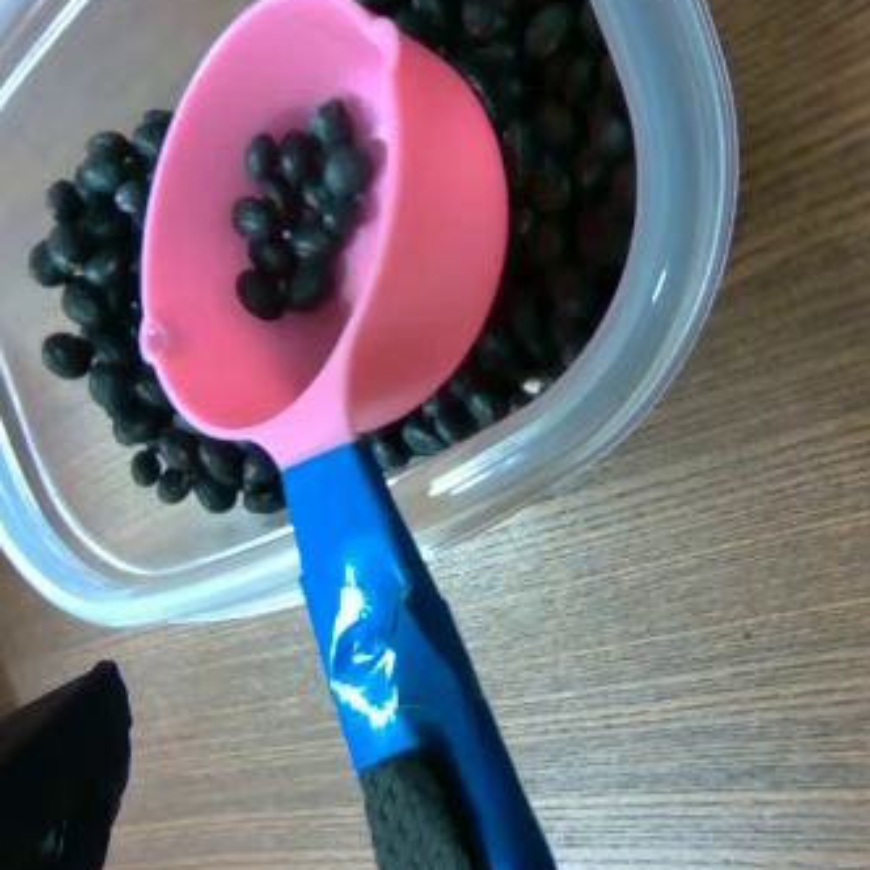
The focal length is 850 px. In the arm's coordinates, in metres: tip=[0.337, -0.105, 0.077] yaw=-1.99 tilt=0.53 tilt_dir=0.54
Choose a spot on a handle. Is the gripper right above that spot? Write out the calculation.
Handle: at (420, 727)
Going straight down, the gripper lands at: (725, 527)
Gap right in the picture ≈ -0.015 m
Gap up in the picture ≈ -0.003 m
Picture right, in the arm's axes = (cos(yaw), sin(yaw)) = (cos(-1.99), sin(-1.99)) = (-0.407, -0.913)
Picture up, in the arm's axes = (-sin(yaw), cos(yaw)) = (0.913, -0.407)
Move = gap right × picture right + gap up × picture up = -0.015 × (-0.407, -0.913) + (-0.003) × (0.913, -0.407) = (0.003, 0.015) m
Goal = tip + move = (0.337, -0.105) + (0.003, 0.015) = (0.340, -0.090) m
Distance to move = √(0.003² + 0.015²) = 0.015 m
Lined up (within 0.02 m)? 0.015 < 0.02, so yes
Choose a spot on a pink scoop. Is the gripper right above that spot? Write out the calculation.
Pink scoop: at (420, 255)
Going straight down, the gripper lands at: (725, 527)
Gap right in the picture ≈ -0.030 m
Gap up in the picture ≈ 0.052 m
Picture right, in the arm's axes = (cos(yaw), sin(yaw)) = (cos(-1.99), sin(-1.99)) = (-0.407, -0.913)
Picture up, in the arm's axes = (-sin(yaw), cos(yaw)) = (0.913, -0.407)
Move = gap right × picture right + gap up × picture up = -0.030 × (-0.407, -0.913) + 0.052 × (0.913, -0.407) = (0.060, 0.006) m
Goal = tip + move = (0.337, -0.105) + (0.060, 0.006) = (0.397, -0.099) m
Distance to move = √(0.060² + 0.006²) = 0.060 m
Lined up (within 0.02 m)? 0.060 ≥ 0.02, so no
